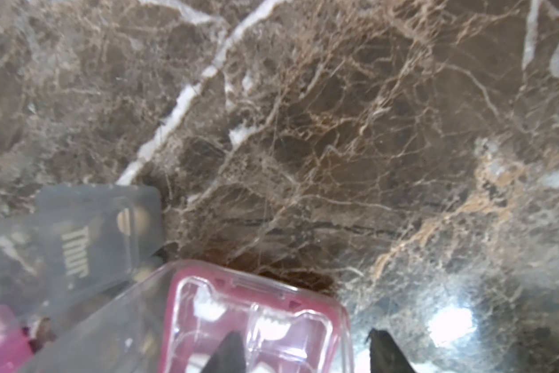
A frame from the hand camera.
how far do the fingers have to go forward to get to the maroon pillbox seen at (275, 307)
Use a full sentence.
Along where the gripper points, the separation between its tips and the maroon pillbox seen at (275, 307) is 1.7 cm.
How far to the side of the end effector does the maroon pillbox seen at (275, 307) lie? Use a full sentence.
The off-center distance of the maroon pillbox seen at (275, 307) from the gripper centerline is 1.3 cm to the left.
